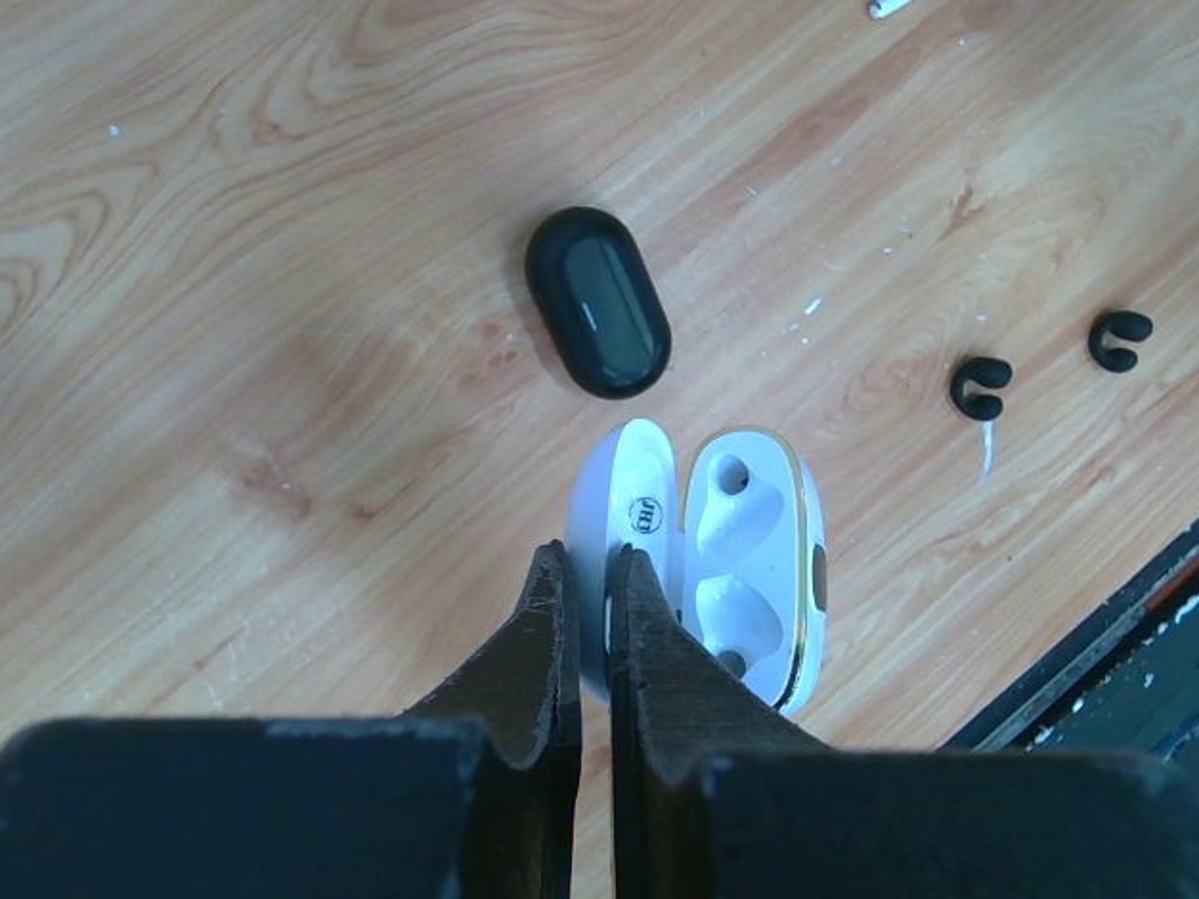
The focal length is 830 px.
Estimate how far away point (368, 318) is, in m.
0.278
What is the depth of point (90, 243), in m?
0.251
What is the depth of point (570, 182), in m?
0.287
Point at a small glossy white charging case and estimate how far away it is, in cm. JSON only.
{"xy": [735, 544], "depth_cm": 14.9}
